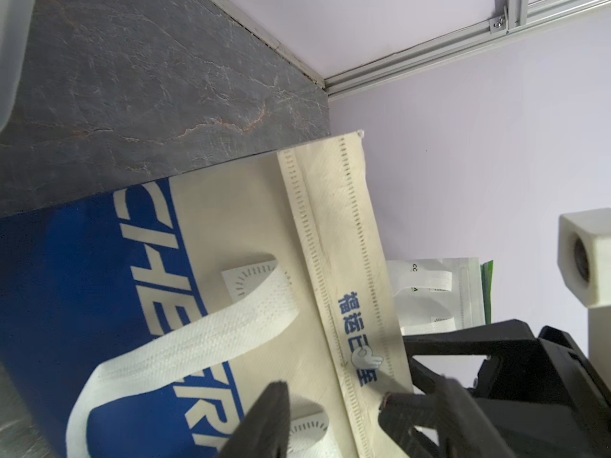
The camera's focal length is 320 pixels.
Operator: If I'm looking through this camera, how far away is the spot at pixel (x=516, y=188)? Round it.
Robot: Somewhere near 55 centimetres.
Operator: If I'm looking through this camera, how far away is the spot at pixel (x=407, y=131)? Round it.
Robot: Somewhere near 66 centimetres.
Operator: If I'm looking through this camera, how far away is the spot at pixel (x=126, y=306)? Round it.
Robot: Somewhere near 16 centimetres.
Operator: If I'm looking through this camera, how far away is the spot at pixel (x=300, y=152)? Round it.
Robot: Somewhere near 12 centimetres.
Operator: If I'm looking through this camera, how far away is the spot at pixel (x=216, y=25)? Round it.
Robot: Somewhere near 45 centimetres.
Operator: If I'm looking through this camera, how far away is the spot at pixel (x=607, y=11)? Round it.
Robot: Somewhere near 46 centimetres.
